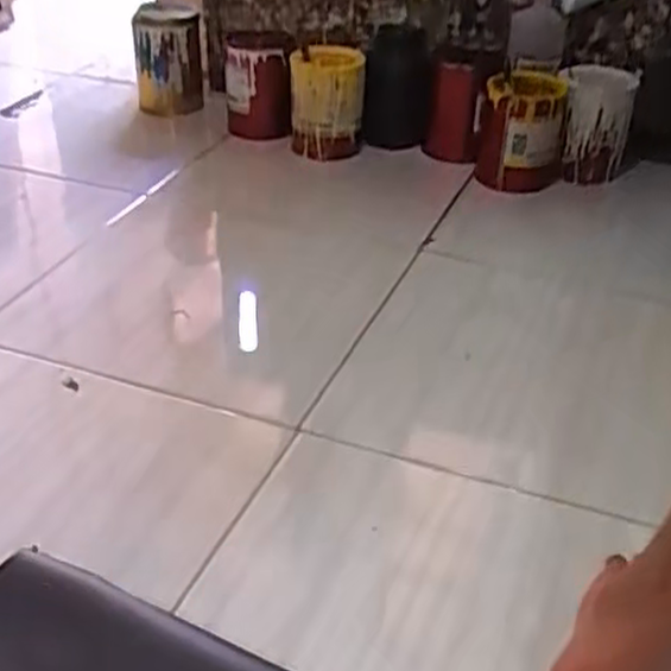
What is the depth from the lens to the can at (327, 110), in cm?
139.1
